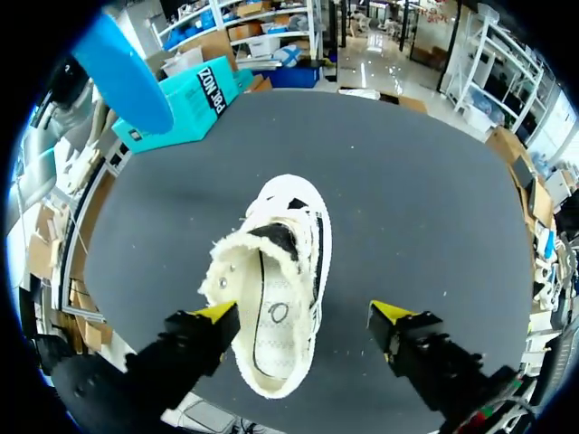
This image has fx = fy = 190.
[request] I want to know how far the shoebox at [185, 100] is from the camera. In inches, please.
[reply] 10.3 inches.
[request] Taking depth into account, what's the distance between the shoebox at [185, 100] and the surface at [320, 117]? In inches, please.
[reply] 11.4 inches.
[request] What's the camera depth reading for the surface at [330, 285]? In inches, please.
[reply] 8.9 inches.
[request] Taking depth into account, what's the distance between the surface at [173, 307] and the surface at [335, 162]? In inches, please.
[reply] 13.7 inches.
